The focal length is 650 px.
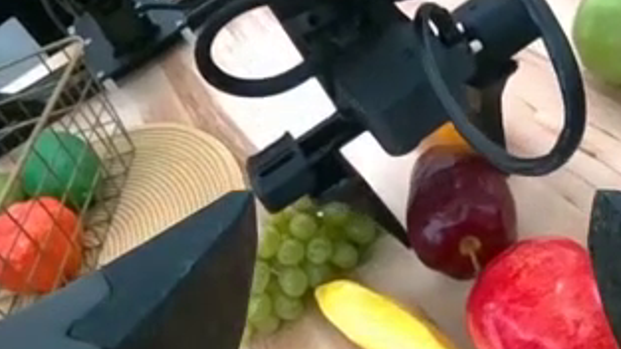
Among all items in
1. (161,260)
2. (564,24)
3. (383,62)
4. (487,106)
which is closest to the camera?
(161,260)

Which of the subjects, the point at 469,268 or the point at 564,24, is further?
the point at 564,24

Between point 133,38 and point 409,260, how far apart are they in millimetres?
484

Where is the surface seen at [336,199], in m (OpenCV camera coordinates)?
(0.015, 0.013, 0.354)

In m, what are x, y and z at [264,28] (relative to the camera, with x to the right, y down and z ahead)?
(-0.050, -0.164, 0.719)

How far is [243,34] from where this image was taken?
0.728 m

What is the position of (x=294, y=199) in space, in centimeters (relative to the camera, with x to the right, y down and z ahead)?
(-0.8, 1.2, 34.4)

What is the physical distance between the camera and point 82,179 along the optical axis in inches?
23.55

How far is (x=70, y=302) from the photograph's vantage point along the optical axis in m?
0.071

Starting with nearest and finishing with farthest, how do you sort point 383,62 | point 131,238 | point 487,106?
1. point 383,62
2. point 487,106
3. point 131,238

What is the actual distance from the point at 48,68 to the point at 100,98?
0.603 ft

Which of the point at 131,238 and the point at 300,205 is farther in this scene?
the point at 131,238

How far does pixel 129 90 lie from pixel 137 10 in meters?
0.095

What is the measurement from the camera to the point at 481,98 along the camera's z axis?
351 millimetres

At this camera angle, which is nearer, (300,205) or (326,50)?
(326,50)

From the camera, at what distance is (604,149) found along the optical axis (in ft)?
1.348

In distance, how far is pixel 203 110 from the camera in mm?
657

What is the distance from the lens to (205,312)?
3.34 inches

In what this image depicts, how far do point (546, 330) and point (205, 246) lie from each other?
235 mm

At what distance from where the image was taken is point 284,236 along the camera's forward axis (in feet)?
1.392

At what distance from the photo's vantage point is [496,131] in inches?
14.69

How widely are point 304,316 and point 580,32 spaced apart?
266 mm

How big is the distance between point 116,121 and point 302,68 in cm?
42.7
